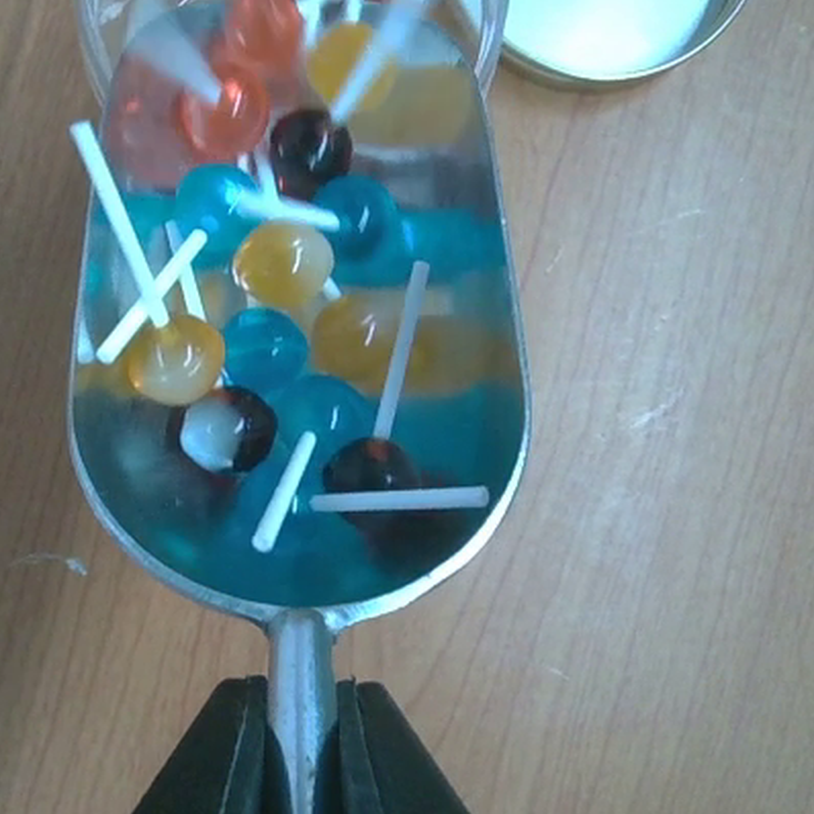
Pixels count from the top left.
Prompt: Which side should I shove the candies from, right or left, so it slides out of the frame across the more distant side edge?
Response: Left.

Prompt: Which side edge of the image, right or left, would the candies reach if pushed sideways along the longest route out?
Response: Right.

